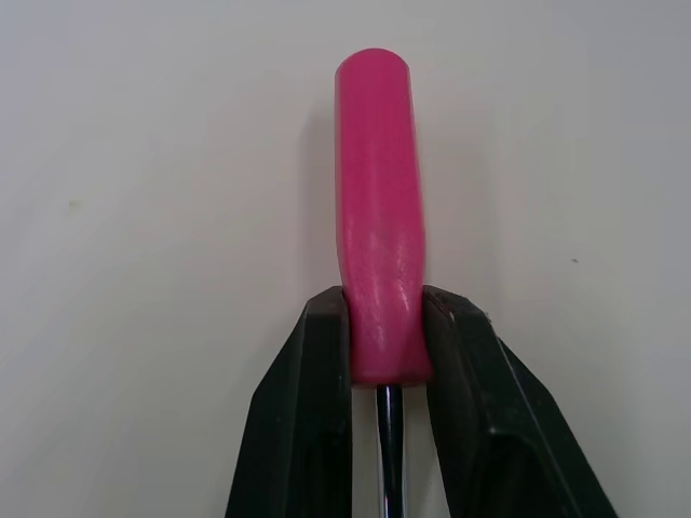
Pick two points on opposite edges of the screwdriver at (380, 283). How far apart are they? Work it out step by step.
Physical size ≈ 1.6 cm
Edges: (342, 285), (421, 281)
Apparent size = sqrt((421 - 342)^2 + (285 - 281)^2) = 79 px
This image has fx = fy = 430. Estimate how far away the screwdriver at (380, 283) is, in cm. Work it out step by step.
Depth = focal length * physical size / apparent size = 430 * 1.6 / 79 = 8.7 cm
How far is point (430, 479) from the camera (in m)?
0.09
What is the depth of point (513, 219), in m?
0.12
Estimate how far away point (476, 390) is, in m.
0.06
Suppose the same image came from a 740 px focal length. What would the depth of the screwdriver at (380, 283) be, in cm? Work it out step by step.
Depth = focal length * physical size / apparent size = 740 * 1.6 / 79 = 15.0 cm
